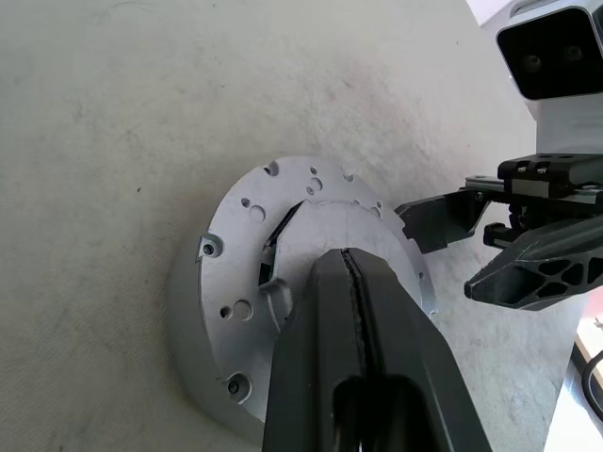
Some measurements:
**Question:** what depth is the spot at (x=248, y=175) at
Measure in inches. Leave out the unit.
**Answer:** 4.5

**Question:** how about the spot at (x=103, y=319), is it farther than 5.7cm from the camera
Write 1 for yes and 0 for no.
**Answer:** 1

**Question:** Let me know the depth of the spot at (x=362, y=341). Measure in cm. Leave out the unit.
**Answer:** 6.4

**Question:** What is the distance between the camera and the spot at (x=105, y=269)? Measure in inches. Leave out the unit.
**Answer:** 4.5

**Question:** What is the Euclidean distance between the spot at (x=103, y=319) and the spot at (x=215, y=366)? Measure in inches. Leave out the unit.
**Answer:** 1.6

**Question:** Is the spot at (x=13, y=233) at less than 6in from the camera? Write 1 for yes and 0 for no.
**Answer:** 1

